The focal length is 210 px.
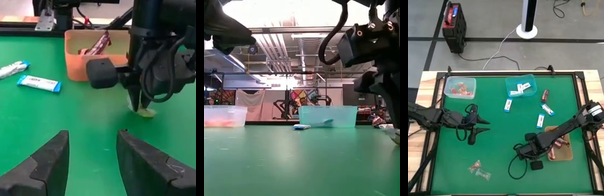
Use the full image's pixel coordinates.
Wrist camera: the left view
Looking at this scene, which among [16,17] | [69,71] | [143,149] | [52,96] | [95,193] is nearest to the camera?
[143,149]

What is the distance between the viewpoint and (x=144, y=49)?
0.292 meters

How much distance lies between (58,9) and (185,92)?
0.401m

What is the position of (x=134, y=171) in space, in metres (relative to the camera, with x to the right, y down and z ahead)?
(0.014, 0.029, 0.083)

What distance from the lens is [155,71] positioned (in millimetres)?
274

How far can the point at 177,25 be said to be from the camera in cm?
24.5

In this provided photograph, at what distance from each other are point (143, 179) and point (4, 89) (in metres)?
0.390

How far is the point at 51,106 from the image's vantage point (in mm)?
378

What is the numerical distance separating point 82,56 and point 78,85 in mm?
62

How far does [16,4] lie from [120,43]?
3.430 m

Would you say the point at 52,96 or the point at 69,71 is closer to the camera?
the point at 52,96

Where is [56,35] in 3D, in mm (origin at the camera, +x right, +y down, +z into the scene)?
(-124, -184, 604)

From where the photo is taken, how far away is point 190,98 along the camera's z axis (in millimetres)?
438

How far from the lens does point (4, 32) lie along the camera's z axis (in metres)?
0.587

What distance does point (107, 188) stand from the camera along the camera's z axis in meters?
0.271

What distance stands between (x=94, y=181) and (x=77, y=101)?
0.544 feet

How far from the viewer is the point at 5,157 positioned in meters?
0.286

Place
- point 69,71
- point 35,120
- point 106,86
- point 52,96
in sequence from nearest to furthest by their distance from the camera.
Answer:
point 106,86, point 35,120, point 52,96, point 69,71

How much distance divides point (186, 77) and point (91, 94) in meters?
0.194

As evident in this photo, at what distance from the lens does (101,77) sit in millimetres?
306

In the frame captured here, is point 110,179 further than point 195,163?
No

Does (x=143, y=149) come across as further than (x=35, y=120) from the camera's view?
No

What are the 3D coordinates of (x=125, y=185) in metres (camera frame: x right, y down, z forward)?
(0.012, 0.039, 0.094)
